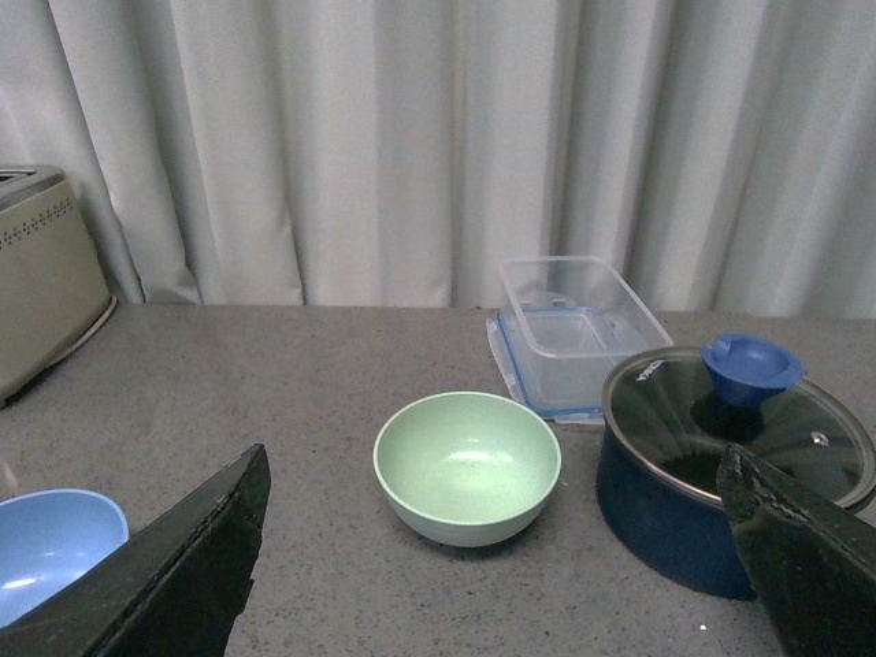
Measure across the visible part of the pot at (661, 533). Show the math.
True span ≈ 16.1 cm
Opposite edges: (628, 547), (801, 374)
Span in the image = √((801 − 628)² + (547 − 374)²) = 245 px
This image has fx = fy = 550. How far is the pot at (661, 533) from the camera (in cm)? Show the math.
Depth = focal length × true span ÷ span in the image = 550 × 16.1 ÷ 245 = 36.1 cm
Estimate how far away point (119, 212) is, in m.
0.620
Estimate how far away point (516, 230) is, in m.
0.641
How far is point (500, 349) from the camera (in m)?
0.580
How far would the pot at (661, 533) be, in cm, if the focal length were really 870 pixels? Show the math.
Depth = focal length × true span ÷ span in the image = 870 × 16.1 ÷ 245 = 57.2 cm
